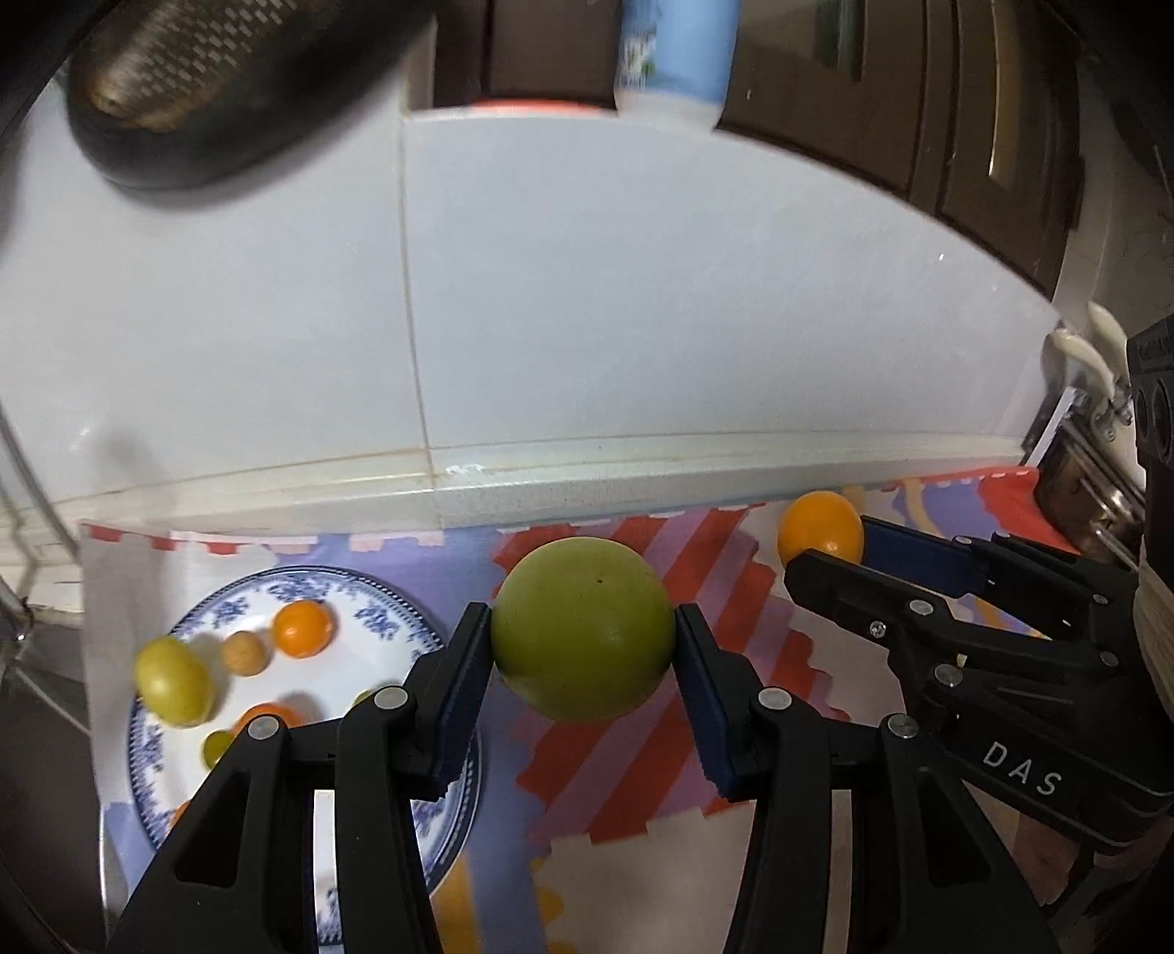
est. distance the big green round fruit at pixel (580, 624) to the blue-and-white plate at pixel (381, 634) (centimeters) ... 17.2
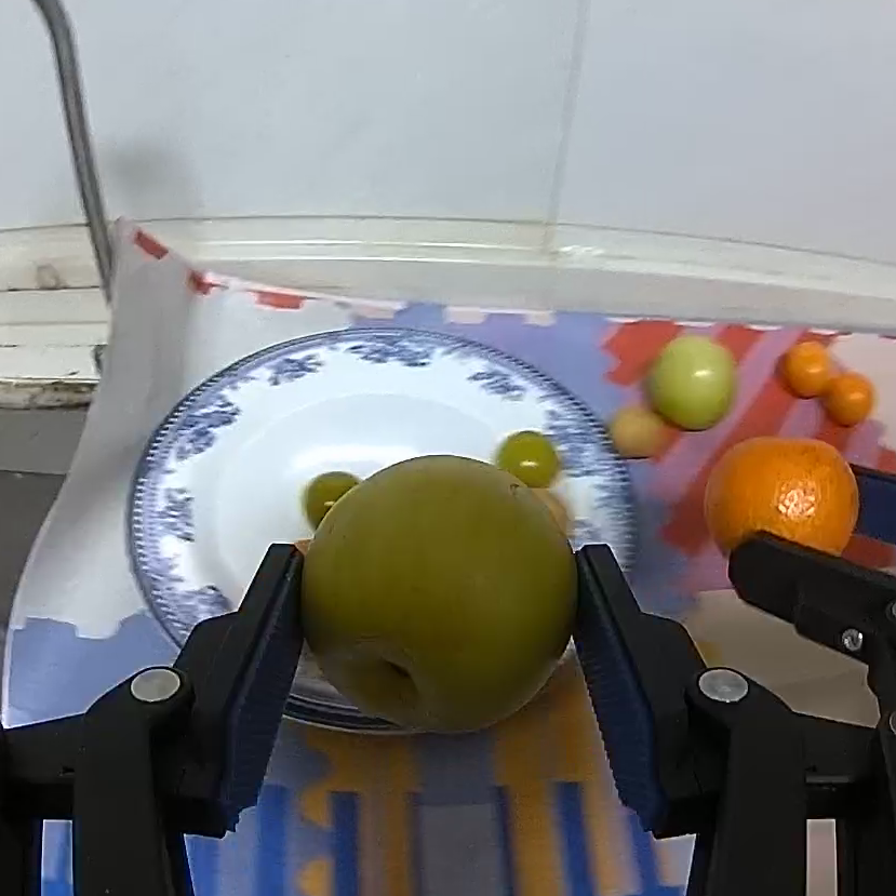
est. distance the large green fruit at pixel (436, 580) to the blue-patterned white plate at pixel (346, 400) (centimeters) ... 24.0
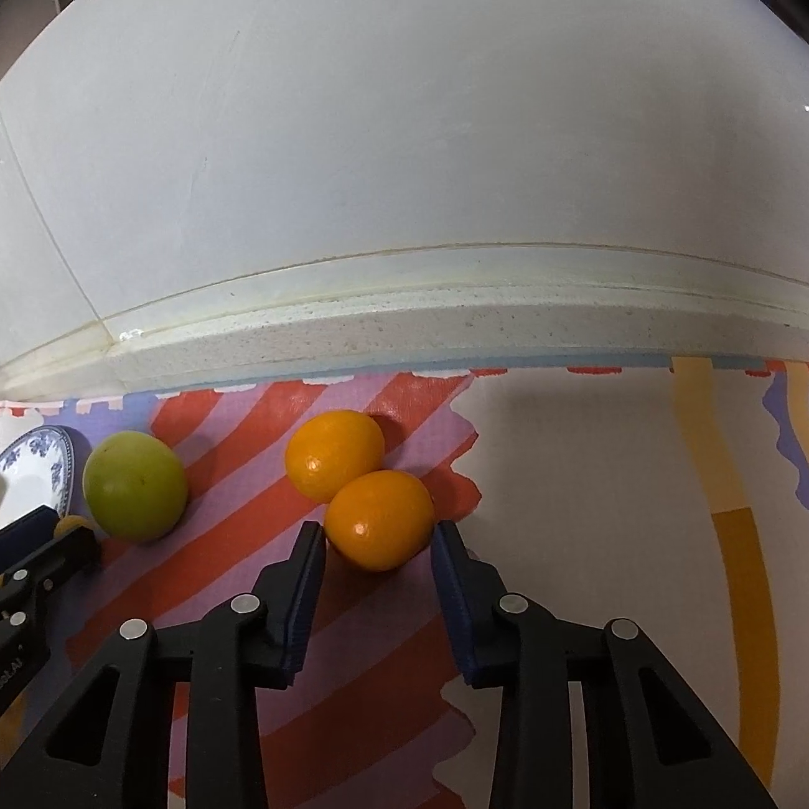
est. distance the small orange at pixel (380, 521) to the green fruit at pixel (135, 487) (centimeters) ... 9.8
